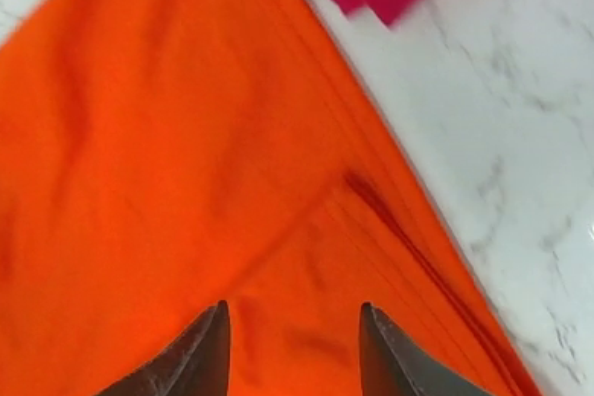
Determine how far the end effector tips are from the orange cloth at pixel (169,148). Answer in meters. Round it.
Answer:
0.17
